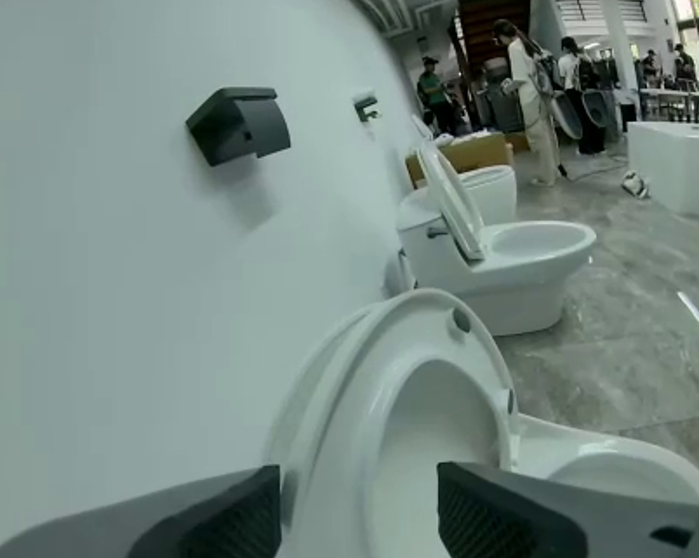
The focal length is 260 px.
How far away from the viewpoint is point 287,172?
70.5cm

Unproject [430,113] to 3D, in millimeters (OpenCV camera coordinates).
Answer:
(1510, -3277, 4838)

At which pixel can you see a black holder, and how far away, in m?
[237, 126], 0.448 m

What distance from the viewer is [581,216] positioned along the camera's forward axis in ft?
5.510

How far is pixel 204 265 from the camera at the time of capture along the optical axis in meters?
0.423

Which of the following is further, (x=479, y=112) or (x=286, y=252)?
(x=479, y=112)

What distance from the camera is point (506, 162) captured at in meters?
1.948

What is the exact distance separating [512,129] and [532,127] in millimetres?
2491

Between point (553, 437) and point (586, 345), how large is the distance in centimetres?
81.6

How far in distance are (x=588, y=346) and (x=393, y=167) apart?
1558mm

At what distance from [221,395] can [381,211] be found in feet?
3.786

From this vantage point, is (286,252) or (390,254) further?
(390,254)

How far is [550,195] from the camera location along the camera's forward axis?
2.170 metres

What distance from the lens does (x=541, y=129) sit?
6.939ft

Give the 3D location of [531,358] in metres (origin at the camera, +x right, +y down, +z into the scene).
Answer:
(0.760, 0.302, 0.925)

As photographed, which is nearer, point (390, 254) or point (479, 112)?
point (390, 254)

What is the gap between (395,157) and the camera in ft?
6.337

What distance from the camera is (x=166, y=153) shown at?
1.306 ft

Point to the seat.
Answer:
(371, 418)
